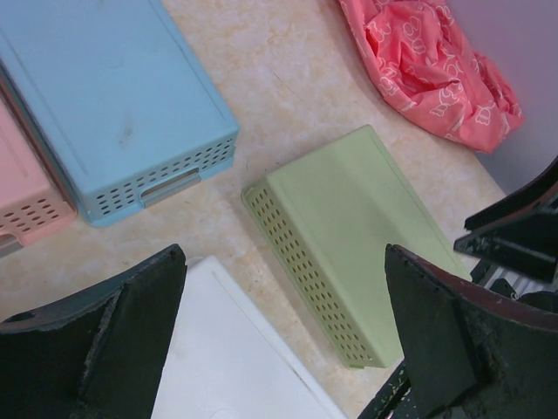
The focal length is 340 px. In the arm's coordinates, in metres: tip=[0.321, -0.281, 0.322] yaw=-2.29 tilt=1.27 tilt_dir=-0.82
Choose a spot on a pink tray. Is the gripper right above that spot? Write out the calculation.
Pink tray: pixel (36, 209)
Going straight down, the gripper lands at: (219, 305)
Gap right in the image ≈ -0.188 m
Gap up in the image ≈ 0.088 m
Image right, in the arm's axes = (cos(yaw), sin(yaw)) = (cos(-2.29), sin(-2.29)) = (-0.659, -0.752)
Image up, in the arm's axes = (-sin(yaw), cos(yaw)) = (0.752, -0.659)
Move = gap right × image right + gap up × image up = -0.188 × (-0.659, -0.752) + 0.088 × (0.752, -0.659) = (0.190, 0.083) m
Goal = tip + move = (0.321, -0.281) + (0.190, 0.083) = (0.511, -0.198) m
Length of the move = √(0.190² + 0.083²) = 0.207 m
Lined up (within 0.02 m)? 0.207 ≥ 0.02, so no
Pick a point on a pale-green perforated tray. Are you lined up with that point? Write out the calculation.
Pale-green perforated tray: pixel (328, 211)
Going straight down, the gripper lands at: (219, 305)
Gap right in the image ≈ 0.125 m
Gap up in the image ≈ 0.119 m
Image right, in the arm's axes = (cos(yaw), sin(yaw)) = (cos(-2.29), sin(-2.29)) = (-0.659, -0.752)
Image up, in the arm's axes = (-sin(yaw), cos(yaw)) = (0.752, -0.659)
Move = gap right × image right + gap up × image up = 0.125 × (-0.659, -0.752) + 0.119 × (0.752, -0.659) = (0.007, -0.172) m
Goal = tip + move = (0.321, -0.281) + (0.007, -0.172) = (0.328, -0.453) m
Length of the move = √(0.007² + (-0.172)²) = 0.172 m
Lined up (within 0.02 m)? 0.172 ≥ 0.02, so no
